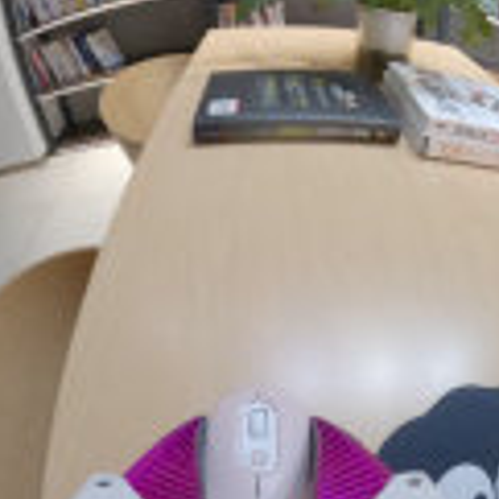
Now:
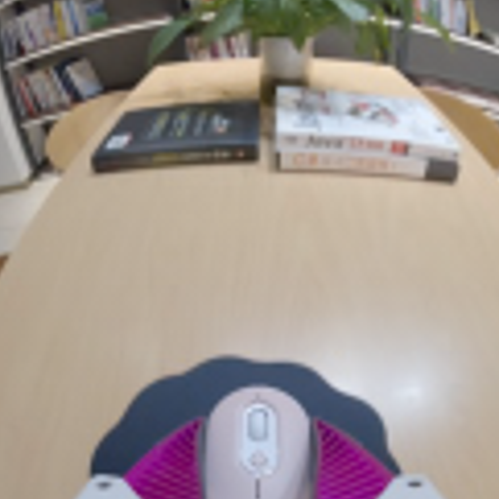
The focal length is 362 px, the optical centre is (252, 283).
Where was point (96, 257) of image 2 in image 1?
[250, 259]
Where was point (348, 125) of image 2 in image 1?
[482, 116]
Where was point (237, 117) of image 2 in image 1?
[360, 92]
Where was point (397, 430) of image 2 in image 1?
out of view
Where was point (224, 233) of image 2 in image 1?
[403, 231]
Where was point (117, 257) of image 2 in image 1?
[281, 260]
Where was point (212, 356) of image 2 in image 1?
[445, 387]
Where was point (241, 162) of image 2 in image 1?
[381, 144]
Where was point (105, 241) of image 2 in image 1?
[252, 236]
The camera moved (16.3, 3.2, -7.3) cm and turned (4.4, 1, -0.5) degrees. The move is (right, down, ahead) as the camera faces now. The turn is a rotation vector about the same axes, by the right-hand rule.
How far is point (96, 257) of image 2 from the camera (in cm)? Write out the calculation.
Same point in image 1: (250, 259)
Lens distortion: too large to triangulate
Depth: about 36.9 cm
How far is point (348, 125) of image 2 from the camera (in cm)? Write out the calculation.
Same point in image 1: (482, 116)
Lens distortion: too large to triangulate
Depth: about 45.1 cm
